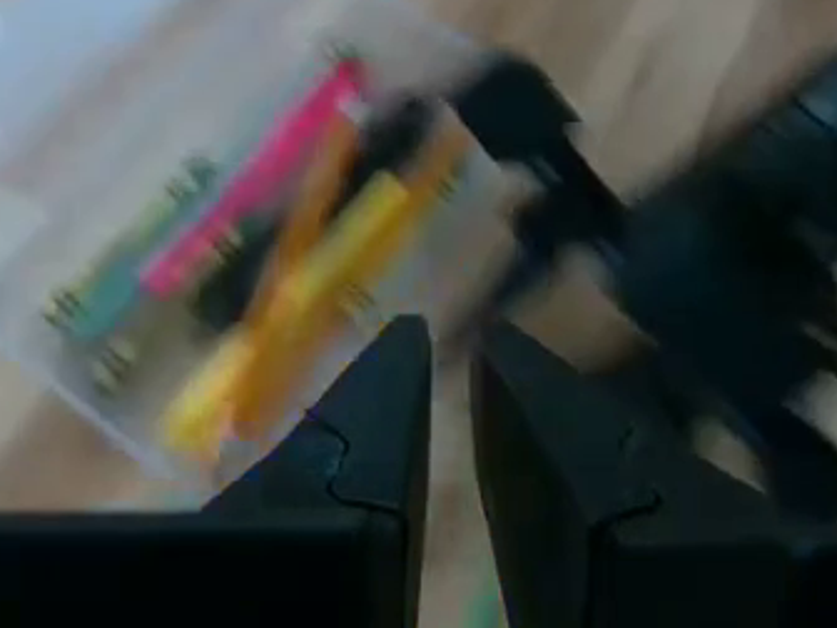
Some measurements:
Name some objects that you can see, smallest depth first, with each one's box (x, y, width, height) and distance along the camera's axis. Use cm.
yellow marker: [162, 174, 244, 285], 29.6 cm
green marker: [45, 159, 174, 185], 31.4 cm
yellow marker: [234, 120, 237, 319], 32.2 cm
pink marker: [142, 57, 224, 242], 33.9 cm

